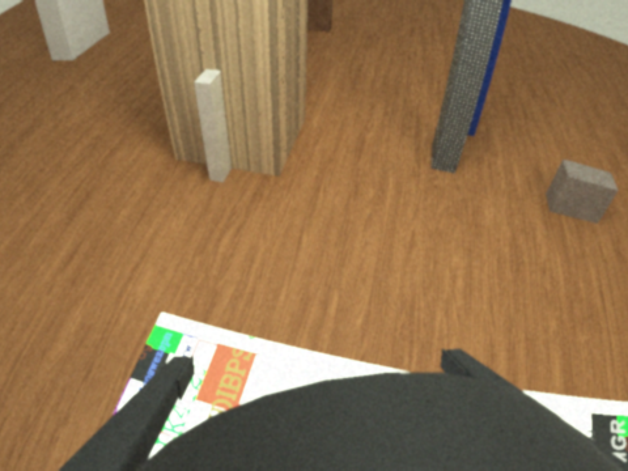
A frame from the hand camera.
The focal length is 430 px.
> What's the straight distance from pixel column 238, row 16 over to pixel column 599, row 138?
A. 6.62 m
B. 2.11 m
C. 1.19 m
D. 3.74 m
B
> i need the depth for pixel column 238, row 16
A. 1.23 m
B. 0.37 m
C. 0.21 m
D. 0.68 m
A
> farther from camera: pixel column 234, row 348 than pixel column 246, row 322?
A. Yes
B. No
B
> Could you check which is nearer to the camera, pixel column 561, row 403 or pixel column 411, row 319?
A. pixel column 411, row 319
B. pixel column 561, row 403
B
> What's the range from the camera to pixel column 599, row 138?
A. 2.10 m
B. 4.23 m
A
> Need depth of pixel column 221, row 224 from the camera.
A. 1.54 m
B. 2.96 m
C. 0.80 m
A
